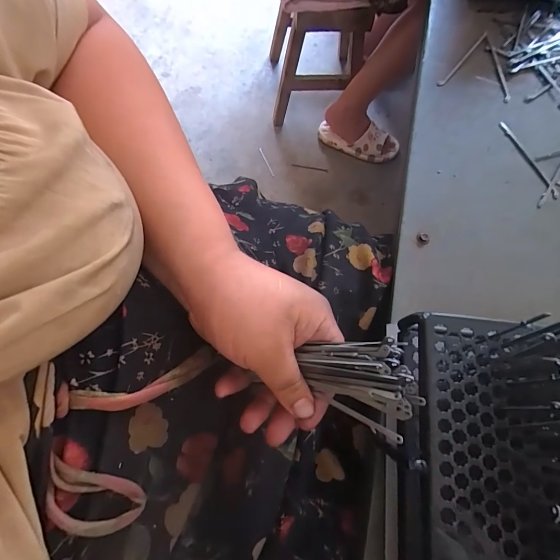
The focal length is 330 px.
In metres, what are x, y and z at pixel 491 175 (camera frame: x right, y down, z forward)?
(0.243, -0.120, 0.383)

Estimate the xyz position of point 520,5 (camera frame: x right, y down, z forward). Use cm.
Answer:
(33.3, -38.0, 46.1)

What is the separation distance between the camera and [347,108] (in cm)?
94.6

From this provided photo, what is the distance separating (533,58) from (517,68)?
0.094 feet

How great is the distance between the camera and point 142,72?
249 mm

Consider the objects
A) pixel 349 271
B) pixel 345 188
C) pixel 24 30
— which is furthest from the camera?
pixel 345 188

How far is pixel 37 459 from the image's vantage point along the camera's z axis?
168mm

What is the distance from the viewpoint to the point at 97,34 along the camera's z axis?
9.08 inches

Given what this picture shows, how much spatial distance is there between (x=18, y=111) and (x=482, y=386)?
0.29 meters

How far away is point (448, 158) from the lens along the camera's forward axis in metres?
0.39

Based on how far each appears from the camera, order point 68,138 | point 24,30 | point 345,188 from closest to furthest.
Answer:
1. point 68,138
2. point 24,30
3. point 345,188

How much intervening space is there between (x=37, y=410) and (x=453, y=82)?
0.53 meters

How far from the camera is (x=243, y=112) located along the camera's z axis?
1.03 meters

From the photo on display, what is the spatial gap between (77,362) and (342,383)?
0.519ft

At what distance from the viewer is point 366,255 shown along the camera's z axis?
36.8 centimetres

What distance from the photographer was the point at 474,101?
0.42m

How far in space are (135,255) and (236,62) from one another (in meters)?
1.13

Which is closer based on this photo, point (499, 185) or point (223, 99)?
point (499, 185)

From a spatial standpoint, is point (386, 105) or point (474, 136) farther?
point (386, 105)

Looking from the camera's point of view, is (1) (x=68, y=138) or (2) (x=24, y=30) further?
(2) (x=24, y=30)

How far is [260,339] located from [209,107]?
3.341 ft

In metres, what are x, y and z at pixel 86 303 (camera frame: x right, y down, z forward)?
(-0.086, 0.010, 0.148)

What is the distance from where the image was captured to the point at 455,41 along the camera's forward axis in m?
0.45
